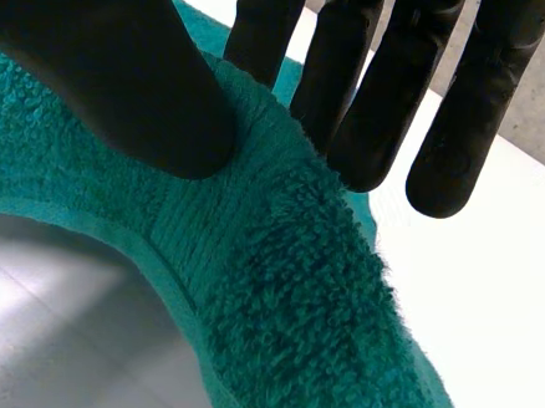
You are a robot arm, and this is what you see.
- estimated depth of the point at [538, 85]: 54.9 cm
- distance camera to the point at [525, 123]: 56.9 cm
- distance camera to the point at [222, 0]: 50.3 cm
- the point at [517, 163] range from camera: 52.6 cm
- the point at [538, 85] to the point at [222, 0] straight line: 36.6 cm
